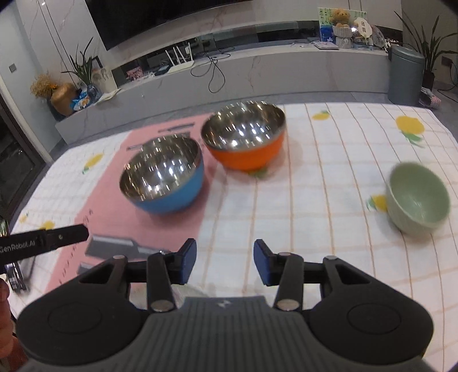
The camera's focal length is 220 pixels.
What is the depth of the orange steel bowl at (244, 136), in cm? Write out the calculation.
Physical size ≈ 12.1 cm
Edge pixels: (201, 136), (284, 136)
Apparent size = 284 − 201 = 83 px
Distance from the camera = focal length × physical size / apparent size = 220 × 12.1 / 83 = 32.1 cm
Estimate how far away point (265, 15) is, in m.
1.120
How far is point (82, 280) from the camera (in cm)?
6.3
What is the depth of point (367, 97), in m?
1.128
